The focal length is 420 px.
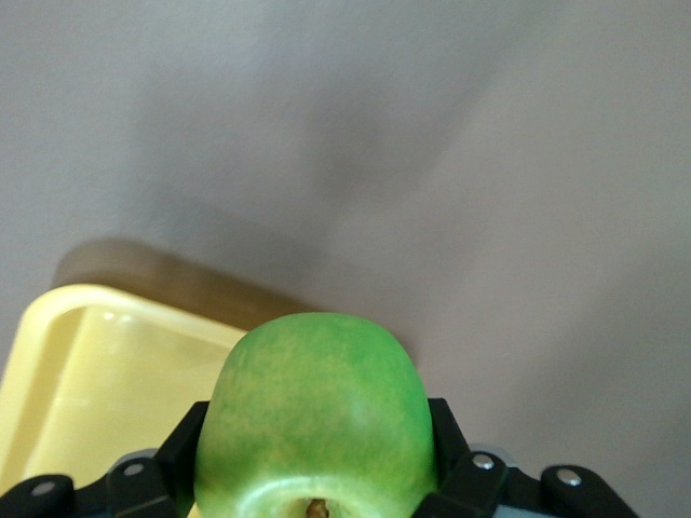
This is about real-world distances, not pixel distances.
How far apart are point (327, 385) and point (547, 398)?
1.167 feet

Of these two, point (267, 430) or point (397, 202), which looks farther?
point (397, 202)

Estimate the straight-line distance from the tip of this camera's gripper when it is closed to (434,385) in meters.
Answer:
0.220

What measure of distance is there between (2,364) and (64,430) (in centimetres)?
6.4

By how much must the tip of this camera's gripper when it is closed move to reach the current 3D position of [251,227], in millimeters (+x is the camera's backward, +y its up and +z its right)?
(-98, 81, -50)

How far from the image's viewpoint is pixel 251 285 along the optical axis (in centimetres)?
28.0

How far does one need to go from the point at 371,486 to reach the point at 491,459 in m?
0.033

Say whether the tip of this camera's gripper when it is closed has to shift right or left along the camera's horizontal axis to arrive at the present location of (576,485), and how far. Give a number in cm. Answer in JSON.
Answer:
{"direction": "right", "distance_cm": 6.4}

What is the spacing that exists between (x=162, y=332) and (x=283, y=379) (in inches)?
7.45

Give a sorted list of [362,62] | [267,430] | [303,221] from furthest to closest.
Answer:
[303,221] > [362,62] > [267,430]

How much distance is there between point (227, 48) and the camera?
0.214m

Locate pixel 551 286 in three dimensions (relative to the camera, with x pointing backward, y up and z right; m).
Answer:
(-0.333, -0.021, 0.163)

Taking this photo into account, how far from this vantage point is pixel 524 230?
0.303 metres

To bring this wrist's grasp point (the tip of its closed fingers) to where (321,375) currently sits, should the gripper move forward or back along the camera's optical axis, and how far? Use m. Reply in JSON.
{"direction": "back", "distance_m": 0.041}

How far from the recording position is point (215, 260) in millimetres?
267

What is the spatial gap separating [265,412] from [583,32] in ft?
0.895

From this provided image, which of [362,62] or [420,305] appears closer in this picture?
[362,62]

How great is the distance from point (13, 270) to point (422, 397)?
0.251 metres

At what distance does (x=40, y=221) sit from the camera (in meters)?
0.236

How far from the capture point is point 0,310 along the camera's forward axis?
25.5 centimetres

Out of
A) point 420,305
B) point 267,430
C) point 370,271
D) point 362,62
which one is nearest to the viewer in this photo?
point 267,430

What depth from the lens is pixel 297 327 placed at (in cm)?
14.1

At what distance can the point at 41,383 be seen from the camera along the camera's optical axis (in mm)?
261

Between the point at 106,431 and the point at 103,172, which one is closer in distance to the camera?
the point at 103,172

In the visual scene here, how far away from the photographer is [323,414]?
0.379 feet

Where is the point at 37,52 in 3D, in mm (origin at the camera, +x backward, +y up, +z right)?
(-200, 101, -150)

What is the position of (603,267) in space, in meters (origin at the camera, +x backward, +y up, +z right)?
(-0.334, -0.005, 0.206)
